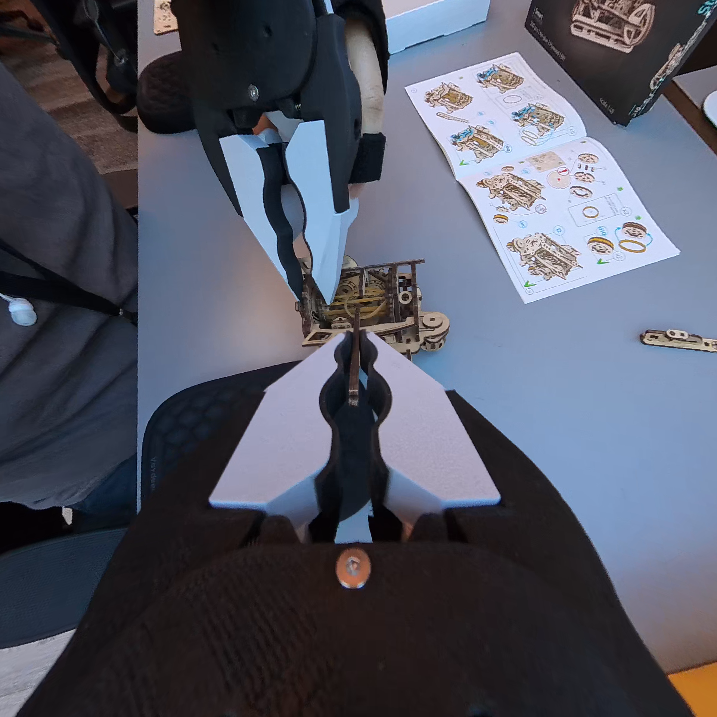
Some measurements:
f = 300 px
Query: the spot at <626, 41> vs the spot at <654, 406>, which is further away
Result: spot at <626, 41>
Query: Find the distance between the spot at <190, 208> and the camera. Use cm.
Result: 33.1
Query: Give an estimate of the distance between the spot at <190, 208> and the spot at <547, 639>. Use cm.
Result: 41.2
